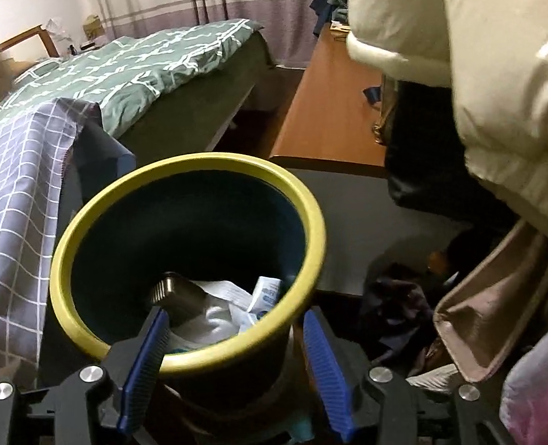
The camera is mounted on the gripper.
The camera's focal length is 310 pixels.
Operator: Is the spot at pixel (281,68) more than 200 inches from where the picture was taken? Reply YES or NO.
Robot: NO
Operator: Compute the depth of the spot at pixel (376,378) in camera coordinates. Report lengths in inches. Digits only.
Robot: 2.9
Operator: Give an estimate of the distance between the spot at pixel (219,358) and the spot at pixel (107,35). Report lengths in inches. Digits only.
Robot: 141.1
